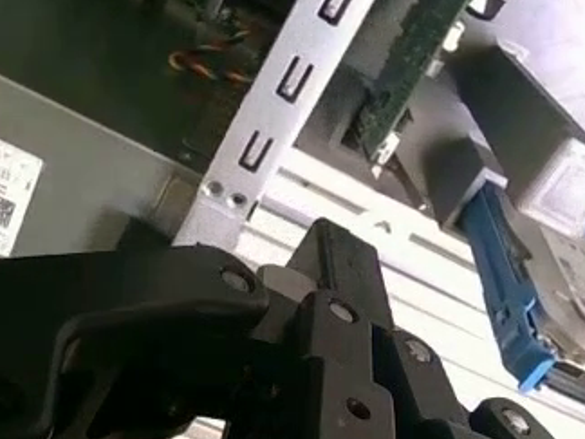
(1) Estimate depth: the ram seen at x=432, y=22.
Solution: 0.280 metres.
(2) I'd like the distance from the camera to the spot at x=352, y=262.
Solution: 0.148 metres.
(3) I wonder if the PC case wall seen at x=315, y=47 is further away from the camera than the gray holder seen at x=573, y=185.
Solution: Nope.
(4) What's the depth of the spot at x=92, y=329 in this frame?
Solution: 0.089 metres.
(5) What's the z-distance of the spot at x=163, y=306 from the camera?
Solution: 0.102 metres.
(6) If I'm looking through this camera, how far away is the spot at x=65, y=147?
Solution: 0.211 metres.
(7) Between the spot at x=329, y=293 and the spot at x=109, y=20, which is at greater depth?
Solution: The spot at x=109, y=20.
